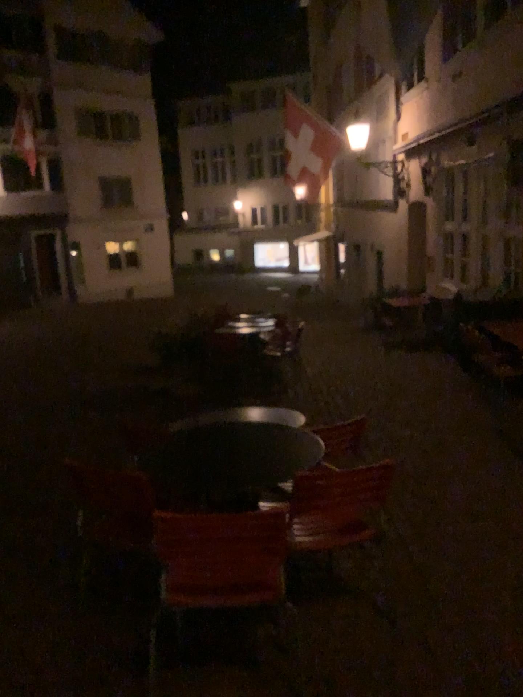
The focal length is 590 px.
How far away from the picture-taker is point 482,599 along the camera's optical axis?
265cm

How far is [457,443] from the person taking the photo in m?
4.73

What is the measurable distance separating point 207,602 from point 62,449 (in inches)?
129

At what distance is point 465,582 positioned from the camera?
9.17 ft

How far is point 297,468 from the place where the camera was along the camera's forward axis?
2.36 meters

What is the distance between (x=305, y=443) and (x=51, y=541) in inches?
66.7

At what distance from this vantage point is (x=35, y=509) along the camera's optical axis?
147 inches

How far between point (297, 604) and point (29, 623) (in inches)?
46.1

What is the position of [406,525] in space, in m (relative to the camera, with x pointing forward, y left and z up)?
(3.41, -0.84, -1.07)

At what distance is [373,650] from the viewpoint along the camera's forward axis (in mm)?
2344

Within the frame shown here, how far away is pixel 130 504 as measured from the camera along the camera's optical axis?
2346mm

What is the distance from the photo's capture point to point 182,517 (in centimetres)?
188

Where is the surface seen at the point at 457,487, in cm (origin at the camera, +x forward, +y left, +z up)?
(390, -131, -97)

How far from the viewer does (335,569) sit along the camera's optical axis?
297cm

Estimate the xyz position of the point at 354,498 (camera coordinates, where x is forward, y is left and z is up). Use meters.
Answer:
(2.40, -0.38, -0.64)
